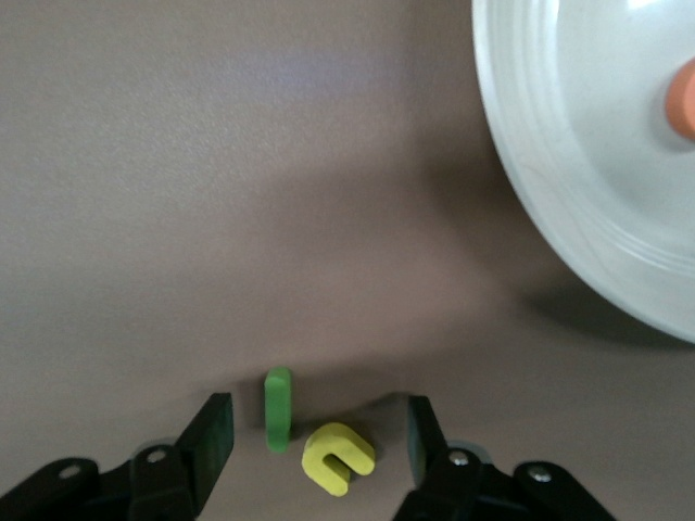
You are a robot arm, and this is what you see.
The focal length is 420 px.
Question: depth of the surface at <272, 215>
Measure in millimetres. Just the number.
Answer: 144

Question: What's the camera depth reading for the surface at <660, 90> (millimetres)? Just the number.
Answer: 124

Question: Can you tell how far the surface at <90, 237> is from the camera (millimetres)? Just the number.
Answer: 149

Question: 240 mm — is the surface at <377, 224> closer than that to the camera?
Answer: Yep.

Question: From where this photo was taken, how far away is the surface at <101, 148> (millimetres)? Just the number.
Answer: 141

Question: Can you tell how far the surface at <252, 289> is from the camera (millimetres)? Just the number.
Answer: 151

Question: If you measured straight from the surface at <660, 90> to the surface at <252, 289> with a ruler, what would you get (millimetres)? Just the number.
Answer: 144

